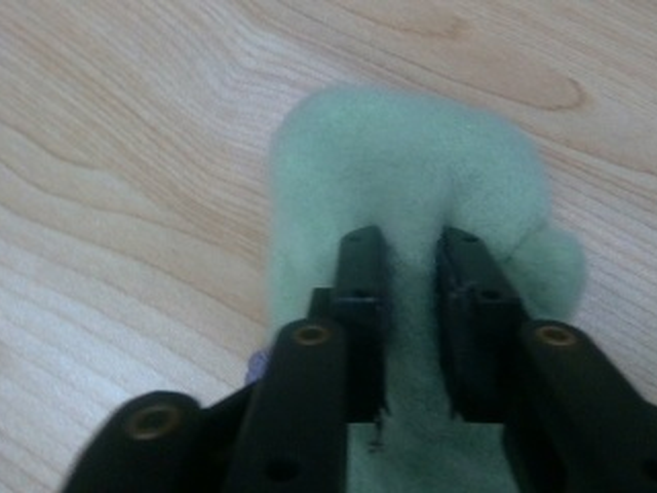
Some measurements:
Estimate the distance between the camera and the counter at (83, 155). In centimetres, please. 13.1 cm.
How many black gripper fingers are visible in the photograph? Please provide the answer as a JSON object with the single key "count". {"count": 2}
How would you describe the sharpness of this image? Soft and somewhat blurry
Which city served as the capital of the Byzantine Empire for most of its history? Constantinople served as the capital of the Byzantine Empire for most of its history.
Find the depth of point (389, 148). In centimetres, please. 9.5 cm.
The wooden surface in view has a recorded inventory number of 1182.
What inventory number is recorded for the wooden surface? 1182
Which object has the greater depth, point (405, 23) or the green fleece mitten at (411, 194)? Point (405, 23).
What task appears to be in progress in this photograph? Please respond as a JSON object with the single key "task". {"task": "gripping a soft green fabric item on a wooden surface"}
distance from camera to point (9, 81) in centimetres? 13.7 cm.
